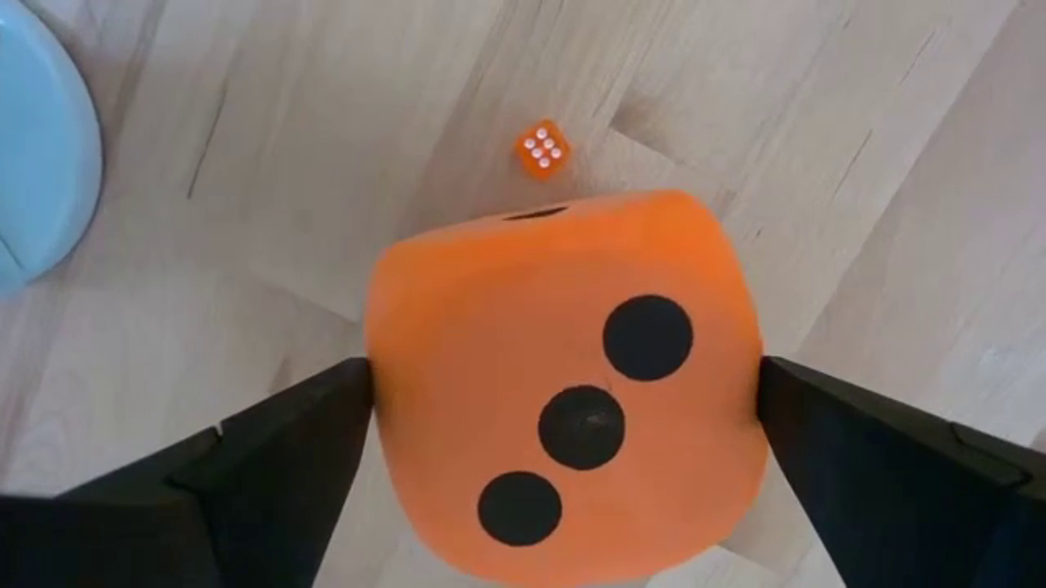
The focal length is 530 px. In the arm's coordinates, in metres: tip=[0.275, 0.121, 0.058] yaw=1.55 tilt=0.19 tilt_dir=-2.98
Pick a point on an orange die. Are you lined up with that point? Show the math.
Orange die: pixel (564, 417)
Going straight down, the gripper lands at: (573, 384)
Gap right in the picture ≈ -0.002 m
Gap up in the picture ≈ -0.004 m
Picture right, in the arm's axes = (cos(yaw), sin(yaw)) = (cos(1.55), sin(1.55)) = (0.021, 1.000)
Picture up, in the arm's axes = (-sin(yaw), cos(yaw)) = (-1.000, 0.021)
Move = gap right × picture right + gap up × picture up = -0.002 × (0.021, 1.000) + (-0.004) × (-1.000, 0.021) = (0.004, -0.002) m
New position = tip + move = (0.275, 0.121) + (0.004, -0.002) = (0.279, 0.119) m
Distance to move = √(0.004² + (-0.002)²) = 0.004 m
Lined up (within 0.02 m)? 0.004 < 0.02, so yes
